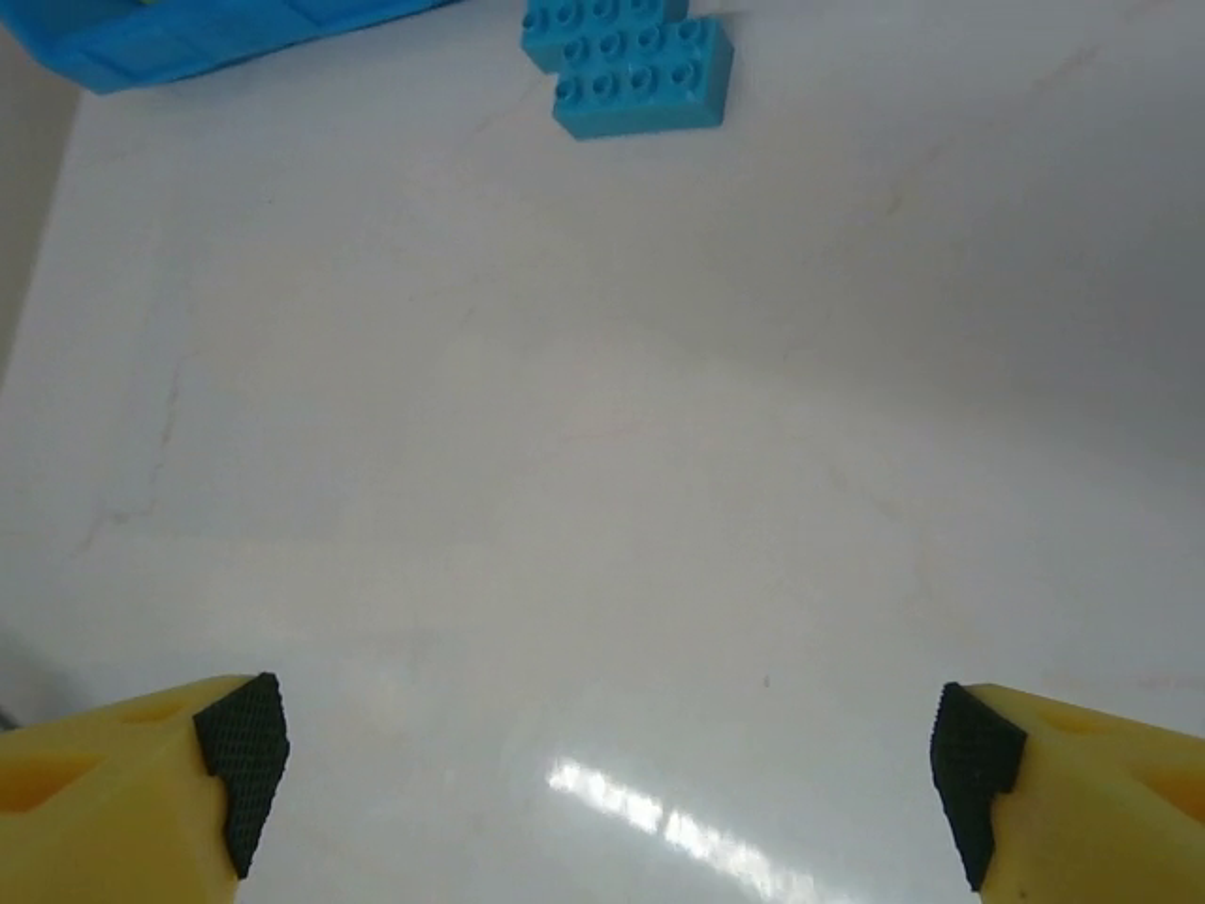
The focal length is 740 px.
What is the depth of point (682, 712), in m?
0.248
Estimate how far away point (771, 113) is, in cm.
26.2
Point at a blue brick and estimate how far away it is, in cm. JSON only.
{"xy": [654, 76], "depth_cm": 26.3}
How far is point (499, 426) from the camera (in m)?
0.300
